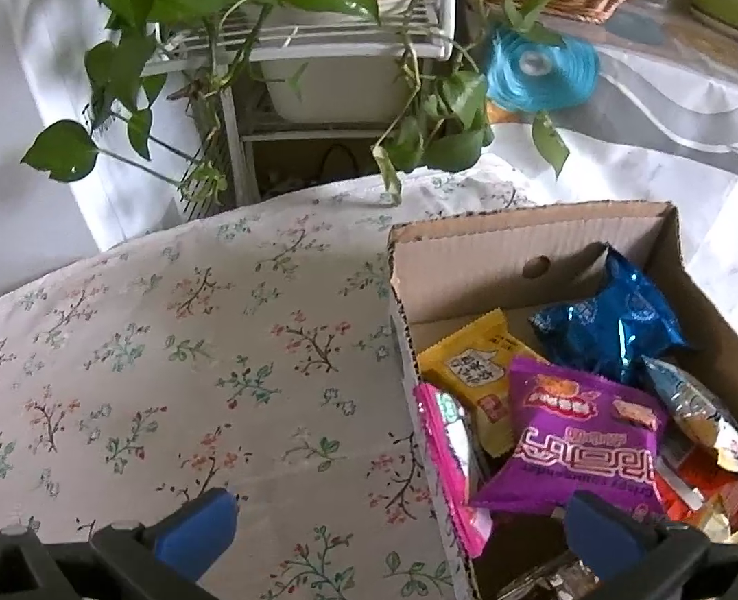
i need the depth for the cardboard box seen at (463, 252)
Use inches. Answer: 11.2 in
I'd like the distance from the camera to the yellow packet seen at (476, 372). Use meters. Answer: 0.275 m
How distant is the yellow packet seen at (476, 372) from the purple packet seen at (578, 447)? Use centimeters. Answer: 8.9 cm
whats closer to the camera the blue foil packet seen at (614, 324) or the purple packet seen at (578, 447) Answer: The purple packet
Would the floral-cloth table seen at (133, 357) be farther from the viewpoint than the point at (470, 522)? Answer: Yes
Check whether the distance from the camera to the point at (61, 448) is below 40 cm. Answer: Yes
